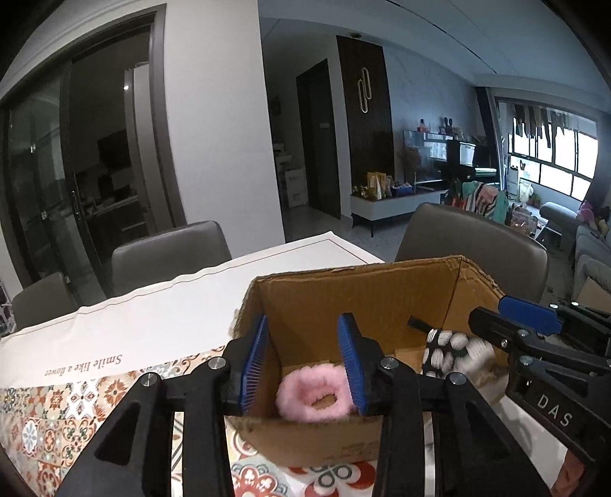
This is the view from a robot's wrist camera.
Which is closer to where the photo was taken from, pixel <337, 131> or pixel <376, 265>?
Should be pixel <376, 265>.
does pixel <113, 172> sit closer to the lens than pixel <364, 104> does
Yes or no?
No
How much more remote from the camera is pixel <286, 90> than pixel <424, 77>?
Close to 0.77 m.
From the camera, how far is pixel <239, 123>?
Roughly 1.14 m.
